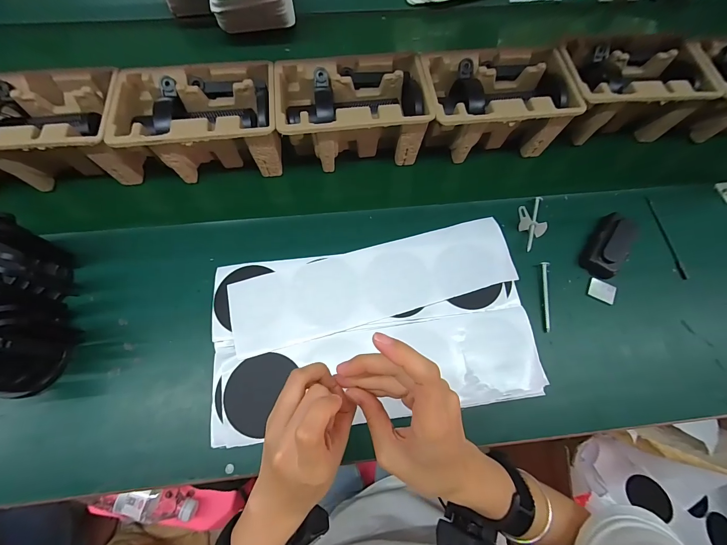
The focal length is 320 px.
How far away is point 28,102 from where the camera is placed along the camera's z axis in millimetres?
466

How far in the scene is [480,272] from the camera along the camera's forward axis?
44.9cm

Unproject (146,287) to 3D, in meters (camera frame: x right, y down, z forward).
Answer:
(-0.308, 0.022, 0.458)

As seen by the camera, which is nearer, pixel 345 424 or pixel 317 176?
pixel 345 424

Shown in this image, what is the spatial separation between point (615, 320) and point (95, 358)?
0.713 meters

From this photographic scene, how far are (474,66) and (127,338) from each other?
2.123 ft

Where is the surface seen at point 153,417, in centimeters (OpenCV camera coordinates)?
(-26.0, 18.0, 40.0)

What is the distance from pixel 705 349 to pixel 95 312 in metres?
0.842

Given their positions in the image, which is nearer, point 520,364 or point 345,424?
point 345,424

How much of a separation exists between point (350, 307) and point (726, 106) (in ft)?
2.237

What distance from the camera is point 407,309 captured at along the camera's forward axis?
436 millimetres

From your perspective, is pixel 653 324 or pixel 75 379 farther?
pixel 653 324

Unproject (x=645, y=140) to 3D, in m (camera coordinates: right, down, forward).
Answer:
(0.525, -0.246, 0.601)

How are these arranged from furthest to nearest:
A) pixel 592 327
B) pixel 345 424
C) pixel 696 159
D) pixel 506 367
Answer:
pixel 696 159 → pixel 592 327 → pixel 506 367 → pixel 345 424

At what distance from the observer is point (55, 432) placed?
0.393 m

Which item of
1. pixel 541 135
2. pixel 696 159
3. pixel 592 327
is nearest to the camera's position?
pixel 592 327

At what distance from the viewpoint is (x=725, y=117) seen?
21.56 inches

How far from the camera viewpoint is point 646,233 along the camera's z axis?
50.2cm

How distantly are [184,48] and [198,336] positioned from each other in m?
0.692

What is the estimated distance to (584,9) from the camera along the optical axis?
0.793 meters

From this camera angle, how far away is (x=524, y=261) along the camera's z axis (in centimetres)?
49.4

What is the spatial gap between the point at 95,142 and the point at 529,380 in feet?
2.122

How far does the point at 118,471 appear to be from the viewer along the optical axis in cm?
37.7
